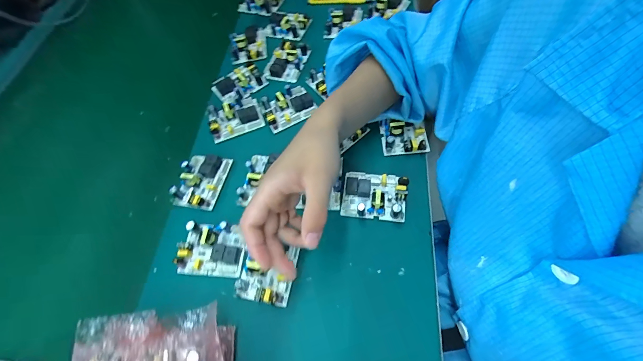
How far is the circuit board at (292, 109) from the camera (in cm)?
46.4
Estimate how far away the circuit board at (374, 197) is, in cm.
37.9
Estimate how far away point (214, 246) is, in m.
0.358
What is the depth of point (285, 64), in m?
0.503
